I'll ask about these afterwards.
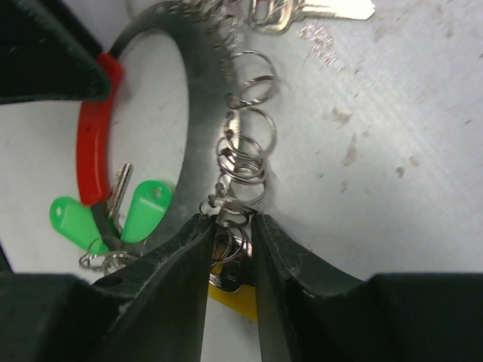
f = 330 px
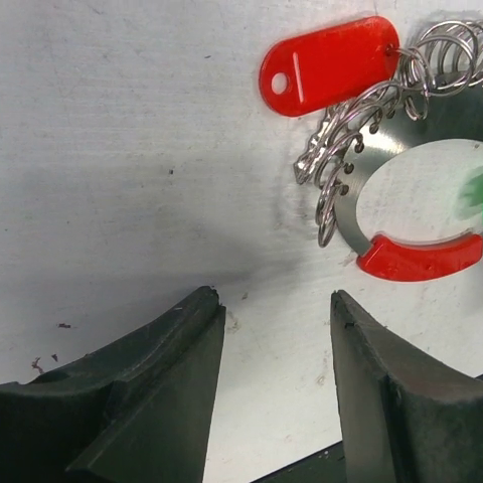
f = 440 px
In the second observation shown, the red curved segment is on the right.
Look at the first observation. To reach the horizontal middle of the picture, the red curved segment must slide right.
